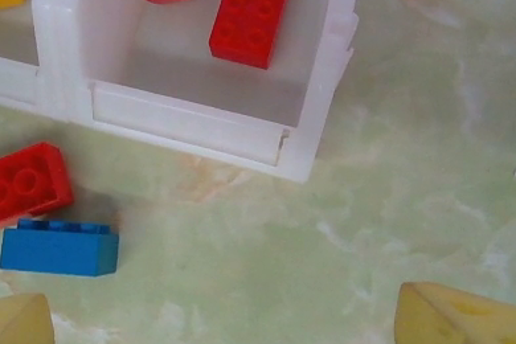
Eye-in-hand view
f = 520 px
If you start at the red eight-stud brick at (253, 1) and move toward the flat blue brick at (60, 249) in the picture, do you go down or up?
down
Fingers open to 2 inches. Is the flat blue brick at (60, 249) narrow enough for them? Return a boolean.
true
what move in the camera's directions, left/right, up/down and forward/back, gets the red eight-stud brick at (253, 1) to where the small red brick at (17, 185) is? A rough figure will do.
left: 5 inches, down: 4 inches and back: 0 inches
In the photo, does the red eight-stud brick at (253, 1) lie right or left of the flat blue brick at (60, 249)?
right
